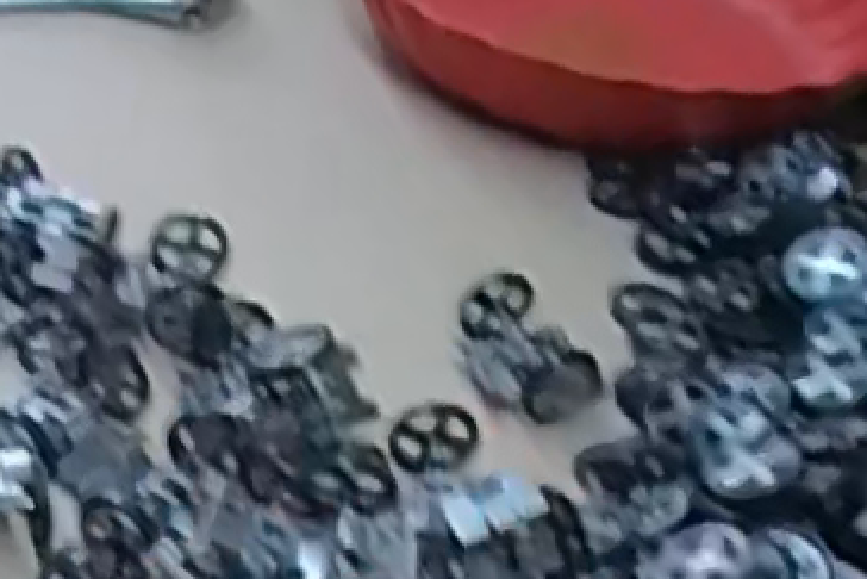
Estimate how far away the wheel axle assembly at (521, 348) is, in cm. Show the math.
Edges: (465, 292), (572, 417)
Physical size ≈ 5.4 cm
Apparent size = √((572 − 465)² + (417 − 292)²) = 165 px
Focal length ≈ 1490 px
Depth = focal length × physical size ÷ apparent size = 1490 × 5.4 ÷ 165 = 48.8 cm
